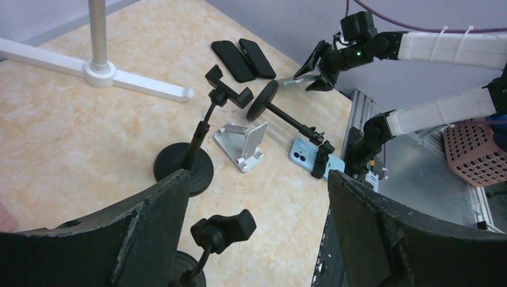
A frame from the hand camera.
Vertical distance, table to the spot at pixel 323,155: 3cm
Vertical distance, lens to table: 46cm
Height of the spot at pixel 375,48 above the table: 25cm
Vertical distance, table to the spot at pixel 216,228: 20cm
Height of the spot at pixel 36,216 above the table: 0cm
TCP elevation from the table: 34cm
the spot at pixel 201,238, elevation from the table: 19cm
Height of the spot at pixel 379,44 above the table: 26cm
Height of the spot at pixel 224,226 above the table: 20cm
